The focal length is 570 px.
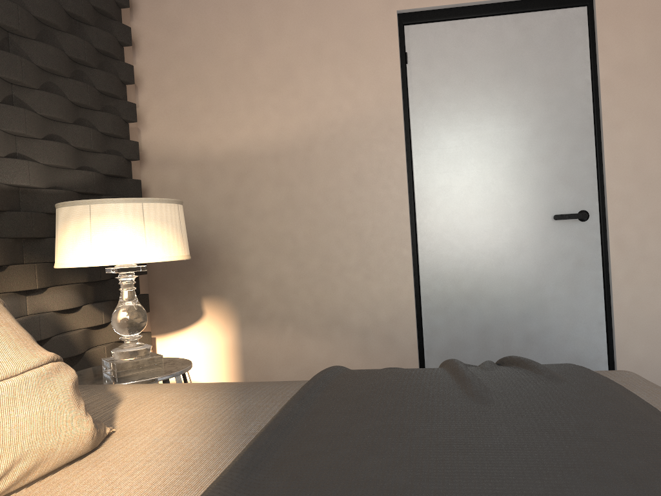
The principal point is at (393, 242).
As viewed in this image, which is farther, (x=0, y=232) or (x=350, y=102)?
(x=350, y=102)

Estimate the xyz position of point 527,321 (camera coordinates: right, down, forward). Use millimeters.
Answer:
(702, 415, 2960)

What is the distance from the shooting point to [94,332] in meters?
2.59

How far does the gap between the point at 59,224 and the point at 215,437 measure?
1.45m

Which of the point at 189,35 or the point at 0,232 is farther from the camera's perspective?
the point at 189,35

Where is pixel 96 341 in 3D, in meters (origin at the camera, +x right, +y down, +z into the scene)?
(-1.36, 0.45, 2.60)

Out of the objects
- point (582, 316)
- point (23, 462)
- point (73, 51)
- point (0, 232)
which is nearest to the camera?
point (23, 462)

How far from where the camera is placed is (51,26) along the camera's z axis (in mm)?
2411

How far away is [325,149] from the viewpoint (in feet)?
9.91

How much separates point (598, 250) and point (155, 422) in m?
2.44

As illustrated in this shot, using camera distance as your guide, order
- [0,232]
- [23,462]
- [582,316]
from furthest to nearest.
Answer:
1. [582,316]
2. [0,232]
3. [23,462]

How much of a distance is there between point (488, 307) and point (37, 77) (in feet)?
7.51

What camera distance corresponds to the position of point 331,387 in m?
1.07

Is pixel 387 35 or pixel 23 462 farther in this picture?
pixel 387 35

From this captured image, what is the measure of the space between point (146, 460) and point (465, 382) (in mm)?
546

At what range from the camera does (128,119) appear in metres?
2.91

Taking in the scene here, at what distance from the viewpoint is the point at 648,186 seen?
2.83m

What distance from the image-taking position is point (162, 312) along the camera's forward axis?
3.15 metres

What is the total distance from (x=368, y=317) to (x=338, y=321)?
162mm

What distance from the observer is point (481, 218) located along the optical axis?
2981 millimetres

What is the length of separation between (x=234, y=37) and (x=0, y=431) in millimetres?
2779

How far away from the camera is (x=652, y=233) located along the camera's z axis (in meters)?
2.83

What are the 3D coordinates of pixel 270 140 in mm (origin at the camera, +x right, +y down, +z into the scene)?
(-657, -548, 3055)
